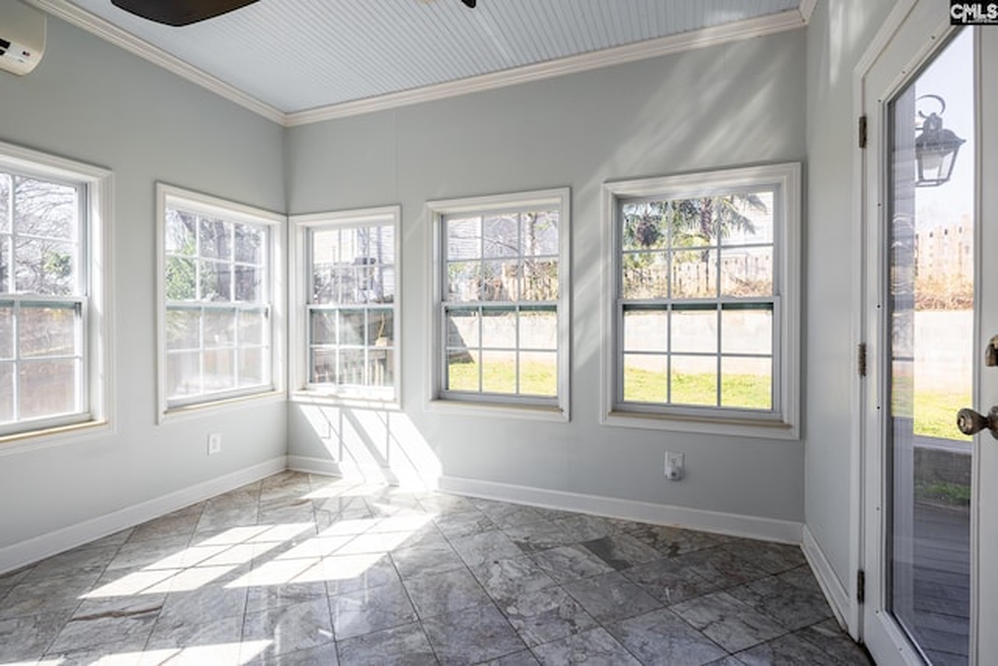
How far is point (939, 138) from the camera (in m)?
1.490
